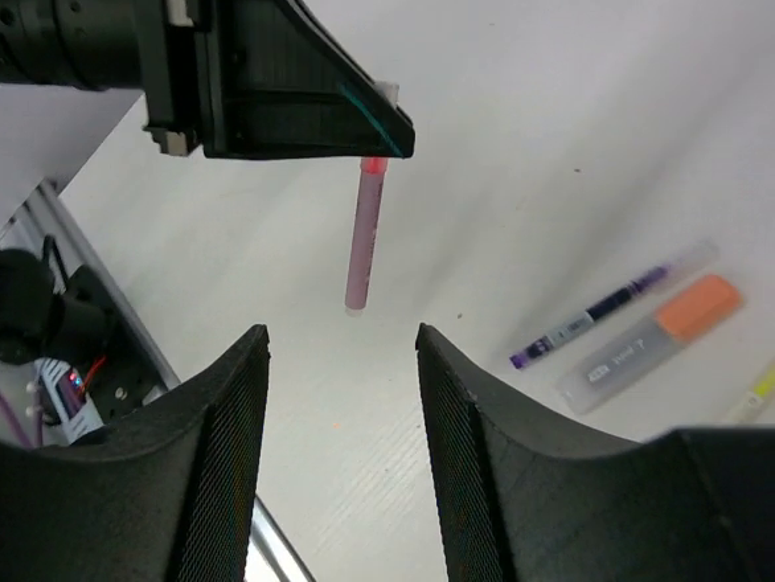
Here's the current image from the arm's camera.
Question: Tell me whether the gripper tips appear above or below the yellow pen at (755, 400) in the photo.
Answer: Above.

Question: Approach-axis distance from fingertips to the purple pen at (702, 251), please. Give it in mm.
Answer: 132 millimeters.

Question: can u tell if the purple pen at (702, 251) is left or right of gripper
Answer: Right.

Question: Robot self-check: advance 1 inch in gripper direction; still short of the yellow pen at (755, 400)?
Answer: Yes.

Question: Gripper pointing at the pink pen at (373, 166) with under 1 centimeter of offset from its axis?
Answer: No.

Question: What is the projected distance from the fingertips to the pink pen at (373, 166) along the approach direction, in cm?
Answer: 9.8 centimeters.

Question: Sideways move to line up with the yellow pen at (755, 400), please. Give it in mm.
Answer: Right by 227 millimeters.

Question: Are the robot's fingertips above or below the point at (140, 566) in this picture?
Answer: Above.

